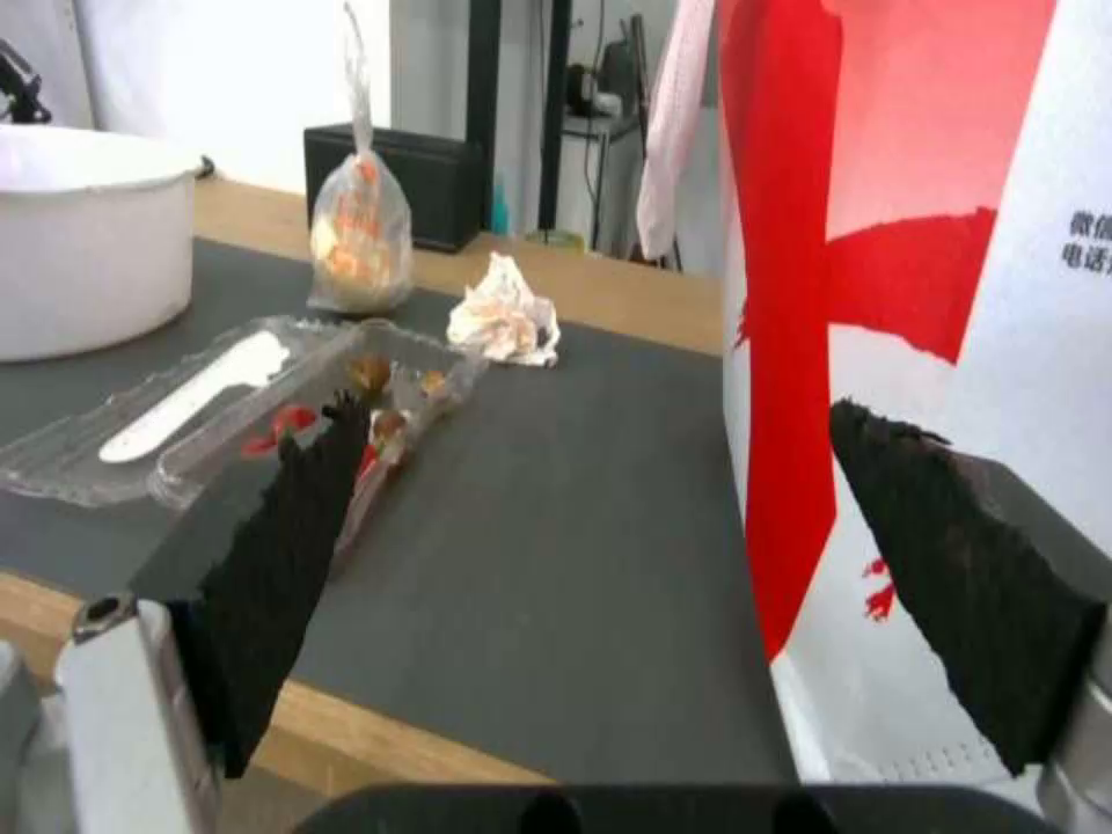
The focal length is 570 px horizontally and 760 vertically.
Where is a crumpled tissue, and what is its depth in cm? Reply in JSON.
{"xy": [506, 315], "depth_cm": 48.4}
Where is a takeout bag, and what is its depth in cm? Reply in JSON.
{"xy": [927, 233], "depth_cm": 16.2}
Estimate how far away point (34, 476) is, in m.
0.302
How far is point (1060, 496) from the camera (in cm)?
15.0
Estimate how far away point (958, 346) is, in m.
0.159
